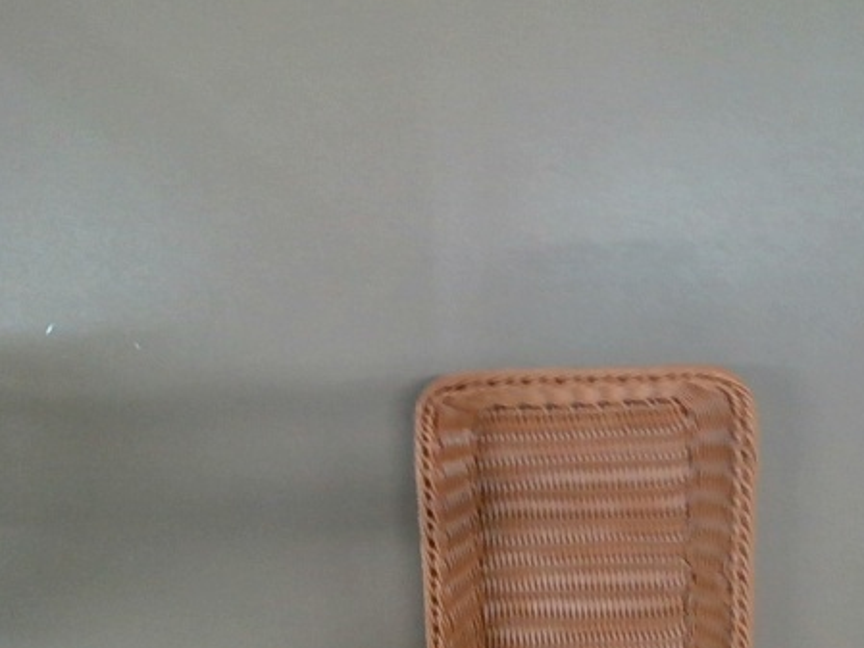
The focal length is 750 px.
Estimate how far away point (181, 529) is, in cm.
61.6
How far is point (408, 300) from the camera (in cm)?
58.4
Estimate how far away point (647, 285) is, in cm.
57.8
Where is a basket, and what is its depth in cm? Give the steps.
Position in the image: (587, 495)
Endpoints: (426, 587), (749, 582)
Apparent size = √((749 − 426)² + (587 − 582)²) = 323 px
True size ≈ 24.0 cm
Distance from the camera = focal length × true size / apparent size = 750 × 24.0 / 323 = 55.7 cm
